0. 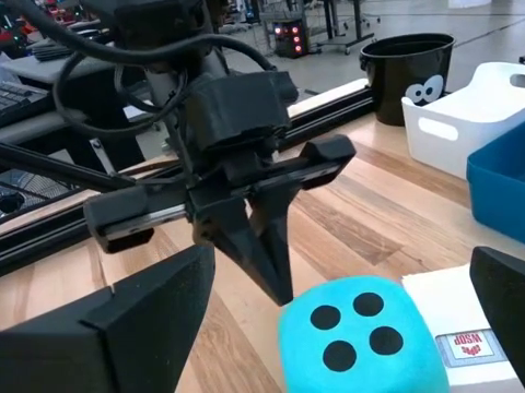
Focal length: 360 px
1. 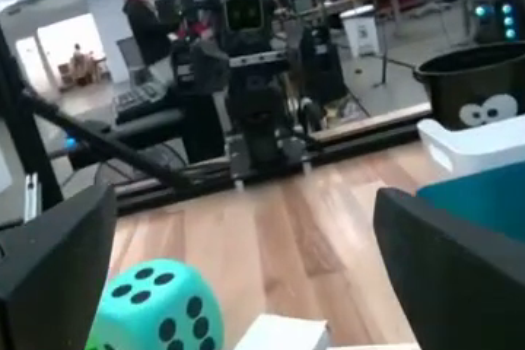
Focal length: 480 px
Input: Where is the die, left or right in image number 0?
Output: right
